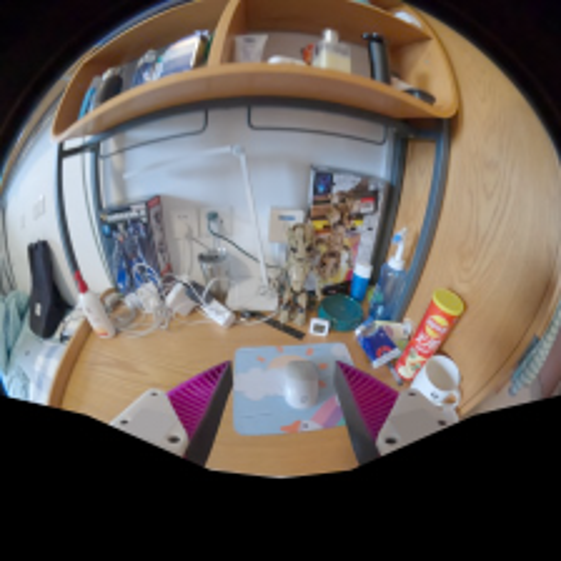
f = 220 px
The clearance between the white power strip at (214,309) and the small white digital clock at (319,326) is 0.185m.
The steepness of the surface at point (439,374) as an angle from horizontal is 15 deg.
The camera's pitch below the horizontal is 33 deg.
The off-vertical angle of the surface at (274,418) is 89 deg.
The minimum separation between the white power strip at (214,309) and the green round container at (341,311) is 0.208m.
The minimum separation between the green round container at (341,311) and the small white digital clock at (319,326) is 0.013m.
